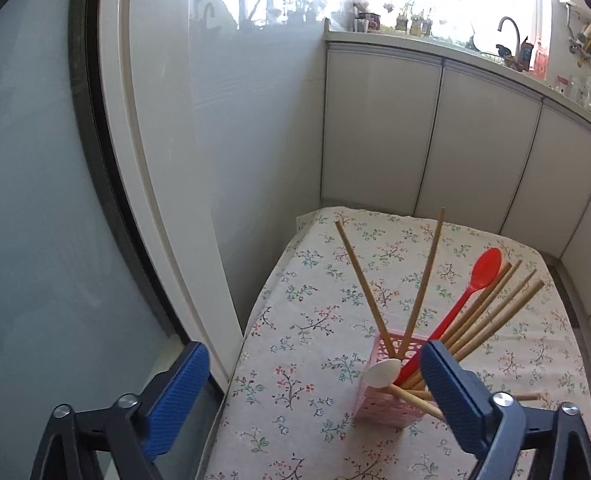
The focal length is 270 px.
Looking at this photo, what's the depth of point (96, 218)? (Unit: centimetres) 13.8 cm
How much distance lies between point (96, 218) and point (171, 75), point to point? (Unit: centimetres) 10.2 cm
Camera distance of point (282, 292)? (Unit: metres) 0.415 m
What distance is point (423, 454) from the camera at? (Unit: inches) 8.5 in
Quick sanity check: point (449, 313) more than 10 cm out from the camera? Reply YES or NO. YES
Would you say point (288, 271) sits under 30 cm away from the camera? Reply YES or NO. NO
